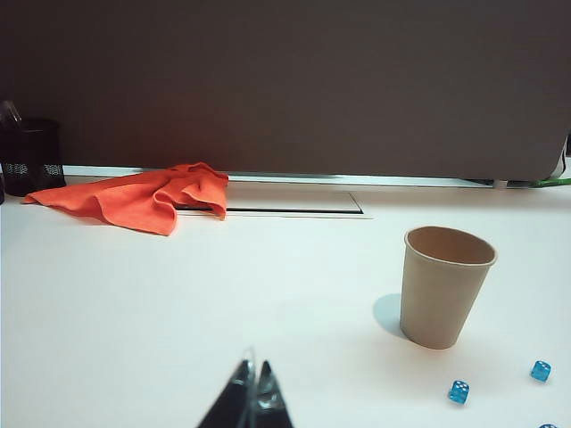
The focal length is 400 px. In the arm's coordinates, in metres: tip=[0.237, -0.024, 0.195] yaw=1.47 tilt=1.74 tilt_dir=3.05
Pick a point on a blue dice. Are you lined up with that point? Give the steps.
Blue dice: pixel (459, 391)
Where the gripper would land if lowered vertically: below the picture
Error right in the picture ~ 0.138 m
Error up in the picture ~ 0.172 m
Picture right, in the arm's axes = (cos(yaw), sin(yaw)) = (cos(1.47), sin(1.47)) = (0.101, 0.995)
Picture up, in the arm's axes = (-sin(yaw), cos(yaw)) = (-0.995, 0.101)
Move = error right * picture right + error up * picture up = 0.138 * (0.101, 0.995) + 0.172 * (-0.995, 0.101) = (-0.157, 0.155) m
Target = tip + move = (0.237, -0.024) + (-0.157, 0.155) = (0.080, 0.131) m
Length of the move = sqrt((-0.157)**2 + 0.155**2) = 0.221 m
Lined up (within 0.02 m)? 0.221 >= 0.02, so no
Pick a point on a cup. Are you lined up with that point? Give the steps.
Cup: pixel (441, 278)
Where the gripper would land if lowered vertically: below the picture
Error right in the picture ~ 0.130 m
Error up in the picture ~ 0.219 m
Picture right, in the arm's axes = (cos(yaw), sin(yaw)) = (cos(1.47), sin(1.47)) = (0.101, 0.995)
Picture up, in the arm's axes = (-sin(yaw), cos(yaw)) = (-0.995, 0.101)
Move = error right * picture right + error up * picture up = 0.130 * (0.101, 0.995) + 0.219 * (-0.995, 0.101) = (-0.205, 0.151) m
Target = tip + move = (0.237, -0.024) + (-0.205, 0.151) = (0.032, 0.127) m
Length of the move = sqrt((-0.205)**2 + 0.151**2) = 0.255 m
Lined up (within 0.02 m)? 0.255 >= 0.02, so no
